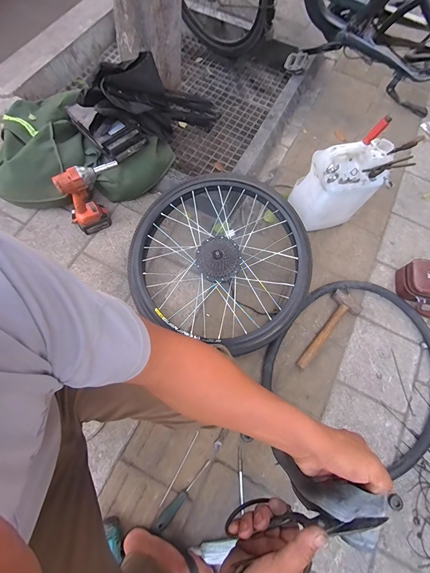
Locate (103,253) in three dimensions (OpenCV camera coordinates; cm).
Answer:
(-41.5, -12.5, 103.9)

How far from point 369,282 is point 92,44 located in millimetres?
1715

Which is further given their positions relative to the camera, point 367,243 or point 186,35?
point 186,35

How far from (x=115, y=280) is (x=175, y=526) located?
2.530 ft

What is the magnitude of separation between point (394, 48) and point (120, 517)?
2.111 meters

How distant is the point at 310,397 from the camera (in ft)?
2.922

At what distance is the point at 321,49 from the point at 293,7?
0.474m

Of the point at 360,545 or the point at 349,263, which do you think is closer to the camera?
the point at 360,545

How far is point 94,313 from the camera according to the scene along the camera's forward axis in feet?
0.826

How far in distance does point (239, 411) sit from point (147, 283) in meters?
0.699

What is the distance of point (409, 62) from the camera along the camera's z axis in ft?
4.036

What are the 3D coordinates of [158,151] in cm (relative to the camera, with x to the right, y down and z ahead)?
(-21.1, -50.3, 103.4)

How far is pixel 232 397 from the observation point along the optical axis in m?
0.359

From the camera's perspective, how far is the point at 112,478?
2.600ft

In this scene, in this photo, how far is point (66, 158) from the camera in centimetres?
100.9

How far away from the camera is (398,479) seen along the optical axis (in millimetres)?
816

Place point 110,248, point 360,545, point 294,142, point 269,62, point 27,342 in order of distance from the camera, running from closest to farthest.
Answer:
point 27,342 → point 360,545 → point 110,248 → point 294,142 → point 269,62

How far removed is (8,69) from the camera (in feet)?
4.255

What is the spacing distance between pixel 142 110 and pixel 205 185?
315mm

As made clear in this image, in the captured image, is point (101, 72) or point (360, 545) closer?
point (360, 545)

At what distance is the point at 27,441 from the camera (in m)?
0.228

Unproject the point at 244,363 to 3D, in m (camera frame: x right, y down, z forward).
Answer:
(0.097, 0.254, 0.911)

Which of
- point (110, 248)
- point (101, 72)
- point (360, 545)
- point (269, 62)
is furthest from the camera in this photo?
point (269, 62)
